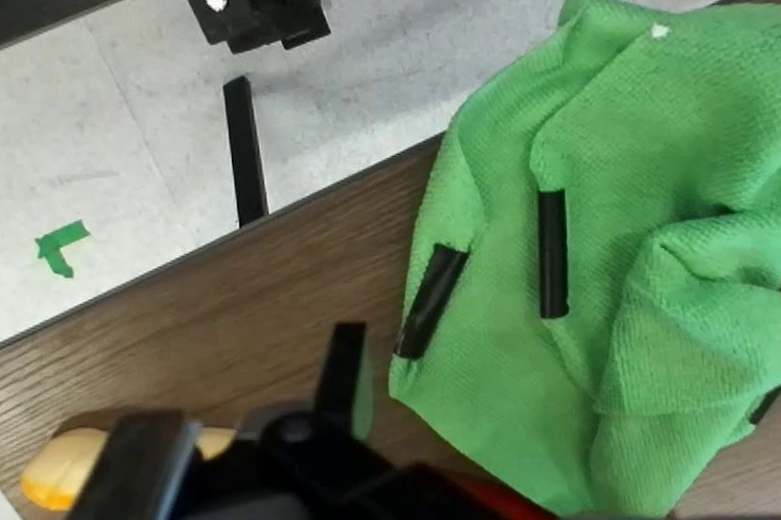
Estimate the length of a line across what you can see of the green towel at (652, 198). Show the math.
Physical size ≈ 20.4 cm
Endpoints: (487, 470), (771, 5)
Size in the image = √((771 − 487)² + (470 − 5)²) = 545 px
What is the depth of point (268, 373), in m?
0.327
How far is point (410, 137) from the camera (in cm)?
100.9
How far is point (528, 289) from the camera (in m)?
0.303
